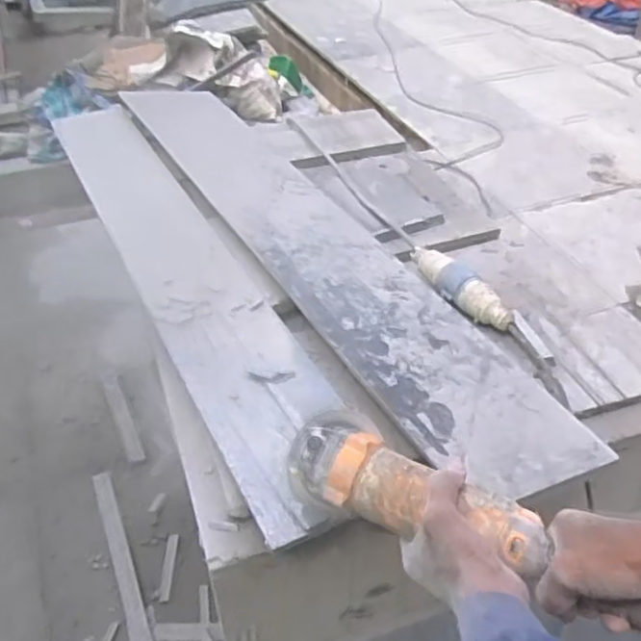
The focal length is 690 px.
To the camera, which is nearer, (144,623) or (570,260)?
(144,623)

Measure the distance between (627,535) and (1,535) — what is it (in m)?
1.490

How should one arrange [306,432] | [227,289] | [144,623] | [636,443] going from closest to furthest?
[306,432] < [636,443] < [227,289] < [144,623]

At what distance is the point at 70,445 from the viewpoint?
5.842ft

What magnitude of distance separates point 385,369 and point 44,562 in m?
1.099

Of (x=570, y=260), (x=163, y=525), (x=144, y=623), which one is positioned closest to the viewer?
(x=144, y=623)

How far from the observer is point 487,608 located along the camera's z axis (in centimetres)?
46.2

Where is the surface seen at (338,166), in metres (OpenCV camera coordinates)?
(0.034, -0.293, 1.299)

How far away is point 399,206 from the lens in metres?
1.155

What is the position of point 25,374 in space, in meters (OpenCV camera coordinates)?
(-0.904, 0.167, 2.101)

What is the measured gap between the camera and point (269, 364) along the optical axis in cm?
83.8

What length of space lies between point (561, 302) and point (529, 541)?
0.544 m

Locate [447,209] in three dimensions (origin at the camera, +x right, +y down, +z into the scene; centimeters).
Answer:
(21.7, -19.0, 117.4)

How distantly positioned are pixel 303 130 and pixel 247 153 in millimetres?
191

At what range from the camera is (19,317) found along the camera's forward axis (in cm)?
226.8

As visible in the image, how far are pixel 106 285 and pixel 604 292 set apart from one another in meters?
1.704

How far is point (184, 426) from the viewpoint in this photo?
2.740ft

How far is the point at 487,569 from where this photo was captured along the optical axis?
0.503m

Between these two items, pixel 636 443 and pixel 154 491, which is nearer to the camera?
pixel 636 443

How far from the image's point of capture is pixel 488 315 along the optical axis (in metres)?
0.918

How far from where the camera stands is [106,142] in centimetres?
132.6

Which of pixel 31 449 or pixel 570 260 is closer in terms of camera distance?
pixel 31 449

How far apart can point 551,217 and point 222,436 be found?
6.902ft
